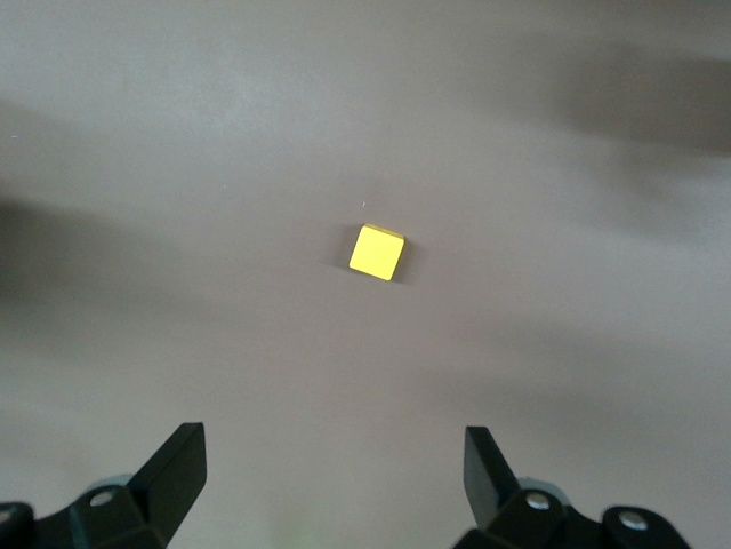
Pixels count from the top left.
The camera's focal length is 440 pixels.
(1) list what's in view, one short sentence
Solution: A small yellow block on a plain grey surface and two black gripper fingers at the bottom edge.
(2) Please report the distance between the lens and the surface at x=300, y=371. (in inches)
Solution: 22.7 inches
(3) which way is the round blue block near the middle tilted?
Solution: There's no round blue block; the one near the middle is yellow and square-sided.
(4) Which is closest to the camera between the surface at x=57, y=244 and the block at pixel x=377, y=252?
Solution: The block at pixel x=377, y=252
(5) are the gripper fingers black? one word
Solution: Yes
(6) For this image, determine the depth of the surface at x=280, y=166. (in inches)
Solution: 20.9 inches
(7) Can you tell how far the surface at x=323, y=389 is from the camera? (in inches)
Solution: 22.8 inches
